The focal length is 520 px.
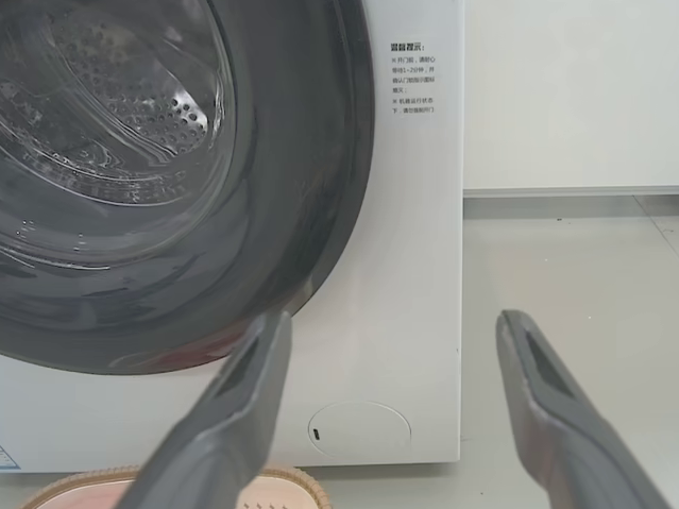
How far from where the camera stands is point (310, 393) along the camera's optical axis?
0.53 metres

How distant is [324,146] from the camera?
0.38 metres

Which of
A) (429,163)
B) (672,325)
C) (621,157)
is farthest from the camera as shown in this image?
(621,157)

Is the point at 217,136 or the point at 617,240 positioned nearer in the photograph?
the point at 217,136

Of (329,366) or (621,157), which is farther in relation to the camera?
(621,157)

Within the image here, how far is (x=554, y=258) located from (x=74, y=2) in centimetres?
82.0

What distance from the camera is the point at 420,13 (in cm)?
35.6

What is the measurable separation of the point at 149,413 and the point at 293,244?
0.912 feet

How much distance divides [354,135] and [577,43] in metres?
0.69

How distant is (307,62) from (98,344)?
295mm

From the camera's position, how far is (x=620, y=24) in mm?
859

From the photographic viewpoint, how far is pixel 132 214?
473 millimetres

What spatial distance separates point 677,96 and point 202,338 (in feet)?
2.99

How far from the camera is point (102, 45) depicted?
0.44m

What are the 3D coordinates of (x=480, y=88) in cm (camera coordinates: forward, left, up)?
(93.7, -24.7, 28.8)

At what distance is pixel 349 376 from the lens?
0.51 metres

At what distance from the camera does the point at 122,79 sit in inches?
17.68

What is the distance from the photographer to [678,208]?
1.07 m

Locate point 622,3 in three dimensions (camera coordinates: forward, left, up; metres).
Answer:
(0.845, -0.455, 0.406)

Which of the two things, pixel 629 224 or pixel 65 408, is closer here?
pixel 65 408

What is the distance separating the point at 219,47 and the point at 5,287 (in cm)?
27.9

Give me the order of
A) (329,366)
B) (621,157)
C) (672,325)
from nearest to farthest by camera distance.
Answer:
(329,366) < (672,325) < (621,157)

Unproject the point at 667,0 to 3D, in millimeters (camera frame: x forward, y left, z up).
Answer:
(834, -529, 413)
